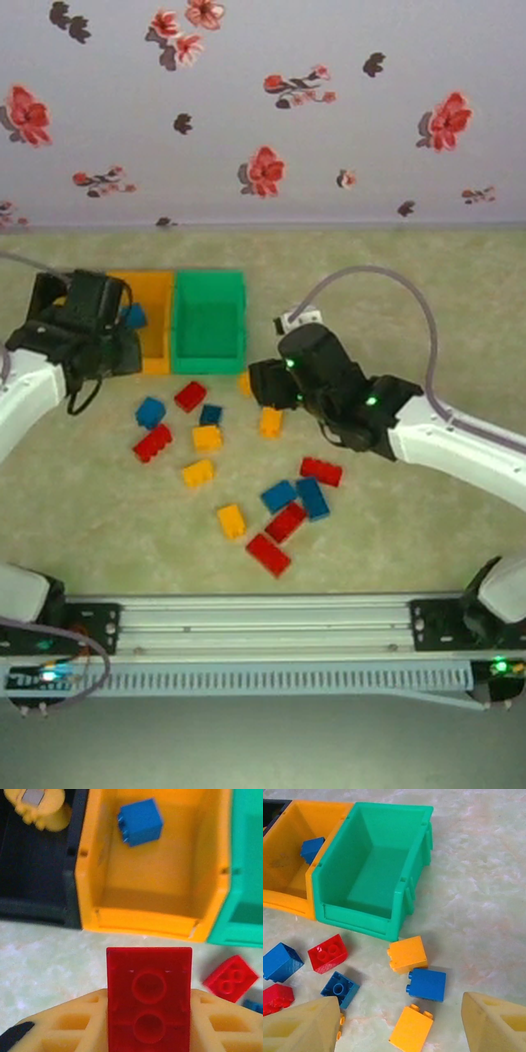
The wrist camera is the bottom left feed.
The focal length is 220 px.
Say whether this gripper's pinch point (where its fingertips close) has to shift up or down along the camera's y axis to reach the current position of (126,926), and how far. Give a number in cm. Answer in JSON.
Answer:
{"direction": "up", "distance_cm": 2.4}

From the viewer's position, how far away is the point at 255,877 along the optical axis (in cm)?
24.6

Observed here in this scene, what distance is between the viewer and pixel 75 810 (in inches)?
6.94

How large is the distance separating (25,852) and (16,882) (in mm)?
36

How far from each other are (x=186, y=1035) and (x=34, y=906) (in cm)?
17.8

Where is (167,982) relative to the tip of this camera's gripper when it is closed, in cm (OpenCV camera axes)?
(0.6, -0.6, -1.3)

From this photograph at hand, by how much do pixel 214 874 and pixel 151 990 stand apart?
0.422 feet

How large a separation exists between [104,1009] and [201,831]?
0.216 metres

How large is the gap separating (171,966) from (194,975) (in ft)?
0.552

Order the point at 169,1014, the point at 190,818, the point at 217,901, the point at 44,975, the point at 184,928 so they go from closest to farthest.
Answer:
the point at 169,1014 < the point at 217,901 < the point at 184,928 < the point at 44,975 < the point at 190,818

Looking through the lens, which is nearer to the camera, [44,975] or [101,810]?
[101,810]

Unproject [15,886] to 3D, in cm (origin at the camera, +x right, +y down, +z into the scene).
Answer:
(-12.8, -3.7, 24.6)

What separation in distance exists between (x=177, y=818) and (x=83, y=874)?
156 mm

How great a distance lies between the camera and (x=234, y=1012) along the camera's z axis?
0.065 meters

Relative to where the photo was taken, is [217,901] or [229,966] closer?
[217,901]

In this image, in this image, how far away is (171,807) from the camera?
0.259 m

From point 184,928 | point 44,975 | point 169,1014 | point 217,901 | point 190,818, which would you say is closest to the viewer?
point 169,1014

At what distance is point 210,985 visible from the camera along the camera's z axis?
21.1 cm

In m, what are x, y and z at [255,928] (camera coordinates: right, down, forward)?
(0.117, 0.008, 0.195)

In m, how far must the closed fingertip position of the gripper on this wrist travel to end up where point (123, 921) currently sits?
0.112

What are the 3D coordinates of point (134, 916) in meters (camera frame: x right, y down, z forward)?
(0.003, -0.004, 0.198)

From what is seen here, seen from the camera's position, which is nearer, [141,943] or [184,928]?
[184,928]

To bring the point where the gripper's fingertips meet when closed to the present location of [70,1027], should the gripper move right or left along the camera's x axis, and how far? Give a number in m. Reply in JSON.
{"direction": "left", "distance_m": 0.024}

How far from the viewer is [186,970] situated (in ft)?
0.265

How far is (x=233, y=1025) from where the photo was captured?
59 mm

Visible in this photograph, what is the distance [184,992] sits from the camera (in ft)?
0.266

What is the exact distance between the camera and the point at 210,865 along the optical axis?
18.8 cm
